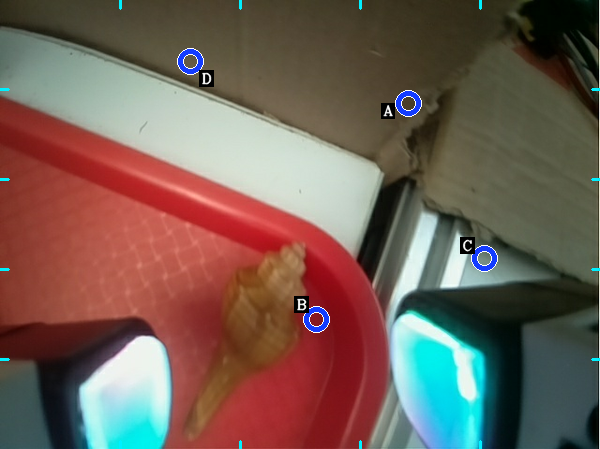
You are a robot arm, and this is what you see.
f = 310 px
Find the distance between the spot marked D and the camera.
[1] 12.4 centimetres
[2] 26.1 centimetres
[1]
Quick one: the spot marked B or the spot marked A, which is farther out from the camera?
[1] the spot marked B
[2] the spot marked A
[1]
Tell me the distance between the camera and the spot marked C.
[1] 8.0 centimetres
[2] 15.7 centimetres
[2]
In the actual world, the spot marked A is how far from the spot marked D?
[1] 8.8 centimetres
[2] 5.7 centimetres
[1]
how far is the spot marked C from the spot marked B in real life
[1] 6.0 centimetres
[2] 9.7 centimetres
[2]
